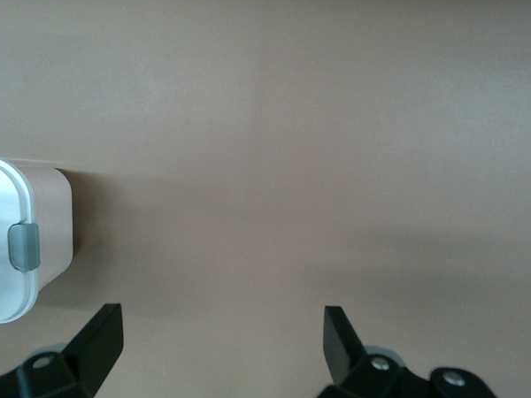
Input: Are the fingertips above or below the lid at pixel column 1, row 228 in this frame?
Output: In the frame, the fingertips are below the lid at pixel column 1, row 228.
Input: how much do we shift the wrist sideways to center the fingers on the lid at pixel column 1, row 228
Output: I'd say 31.7cm to the left.
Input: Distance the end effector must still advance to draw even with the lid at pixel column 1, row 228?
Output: 28.8cm.
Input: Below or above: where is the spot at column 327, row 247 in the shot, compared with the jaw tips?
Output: The spot at column 327, row 247 appears above the jaw tips in the shot.
